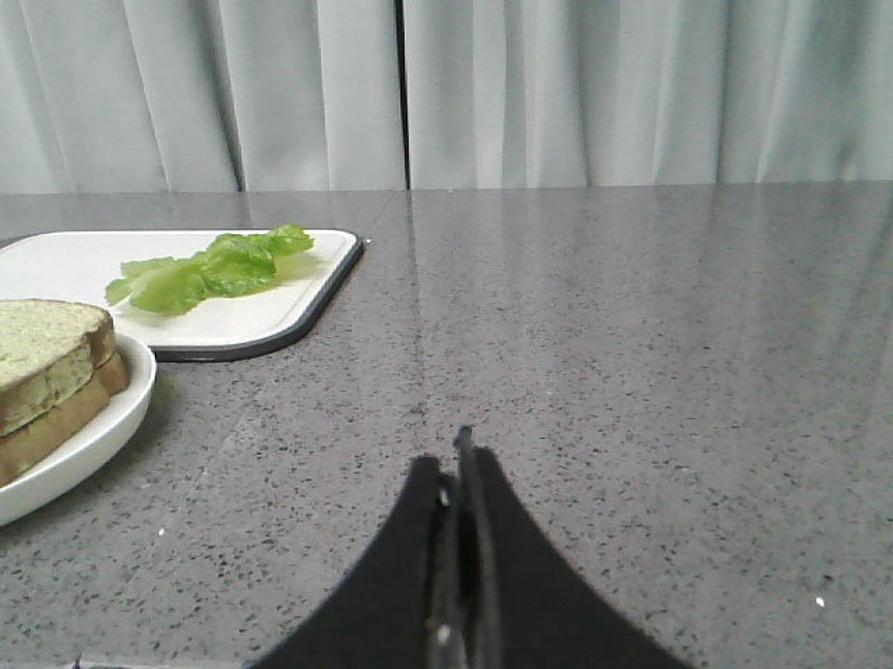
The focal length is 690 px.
Measured against the bread slice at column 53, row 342, does the lettuce sit left or right in the frame? -> right
Would getting the lettuce to the bread slice involve moving it closer to the camera or farther from the camera? -> closer
